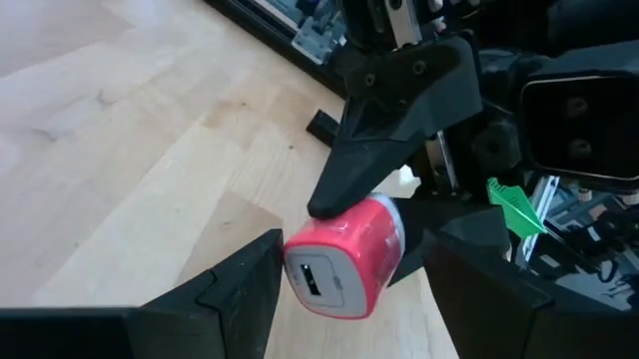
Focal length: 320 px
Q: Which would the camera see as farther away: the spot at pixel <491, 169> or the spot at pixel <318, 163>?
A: the spot at pixel <318, 163>
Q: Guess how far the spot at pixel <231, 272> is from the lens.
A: around 7.3 cm
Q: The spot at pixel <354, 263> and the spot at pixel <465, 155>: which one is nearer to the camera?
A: the spot at pixel <354, 263>
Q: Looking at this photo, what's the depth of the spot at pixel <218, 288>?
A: around 6.5 cm
